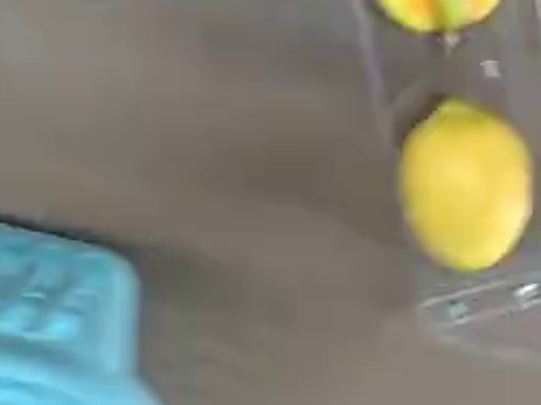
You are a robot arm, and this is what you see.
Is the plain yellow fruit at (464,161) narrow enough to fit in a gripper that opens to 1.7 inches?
no
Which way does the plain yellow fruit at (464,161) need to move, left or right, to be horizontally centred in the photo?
left
